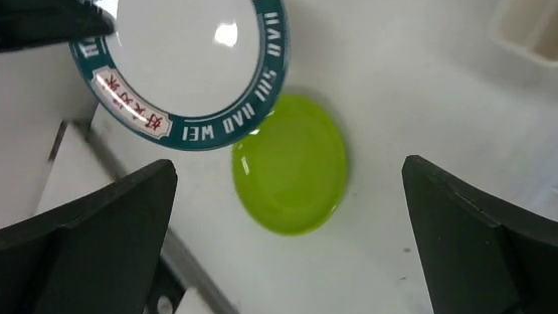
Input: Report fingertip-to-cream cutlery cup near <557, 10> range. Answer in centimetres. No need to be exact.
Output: ~27cm.
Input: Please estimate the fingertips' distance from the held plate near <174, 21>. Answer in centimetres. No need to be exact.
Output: ~20cm.
